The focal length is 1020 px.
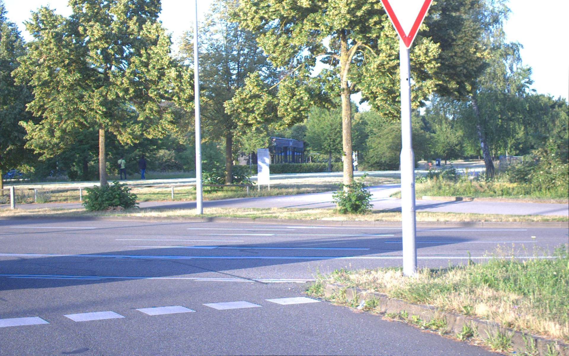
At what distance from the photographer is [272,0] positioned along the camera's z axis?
102ft

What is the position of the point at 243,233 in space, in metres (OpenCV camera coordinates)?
(-0.97, 1.45, 25.31)

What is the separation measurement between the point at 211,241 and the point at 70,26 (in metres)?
16.6

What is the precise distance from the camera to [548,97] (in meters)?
60.1

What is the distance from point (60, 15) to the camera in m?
33.9

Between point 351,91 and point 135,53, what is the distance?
28.2ft

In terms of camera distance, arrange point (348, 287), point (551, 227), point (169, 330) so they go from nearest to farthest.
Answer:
point (169, 330)
point (348, 287)
point (551, 227)

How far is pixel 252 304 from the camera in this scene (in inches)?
439

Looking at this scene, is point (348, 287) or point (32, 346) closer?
point (32, 346)

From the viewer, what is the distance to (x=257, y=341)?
8833 millimetres

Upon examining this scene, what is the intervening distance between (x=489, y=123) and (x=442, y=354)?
51615 millimetres

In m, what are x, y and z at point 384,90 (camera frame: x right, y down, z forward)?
(2.89, -2.34, 28.74)

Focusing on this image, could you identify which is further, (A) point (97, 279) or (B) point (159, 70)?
(B) point (159, 70)

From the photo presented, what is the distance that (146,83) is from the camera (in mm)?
35146

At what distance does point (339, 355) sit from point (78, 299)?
4.71m

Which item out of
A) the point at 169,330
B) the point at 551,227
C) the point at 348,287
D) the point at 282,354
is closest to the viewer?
the point at 282,354

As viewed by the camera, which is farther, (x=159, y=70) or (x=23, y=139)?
(x=23, y=139)

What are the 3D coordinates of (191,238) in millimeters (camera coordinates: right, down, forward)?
(-2083, 1436, 23073)

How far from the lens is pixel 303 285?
12.8m

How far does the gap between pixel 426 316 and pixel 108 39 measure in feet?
85.6

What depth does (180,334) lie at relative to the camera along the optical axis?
921 centimetres

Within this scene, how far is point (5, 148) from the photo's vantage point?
46.1 metres

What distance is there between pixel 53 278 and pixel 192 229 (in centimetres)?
1299
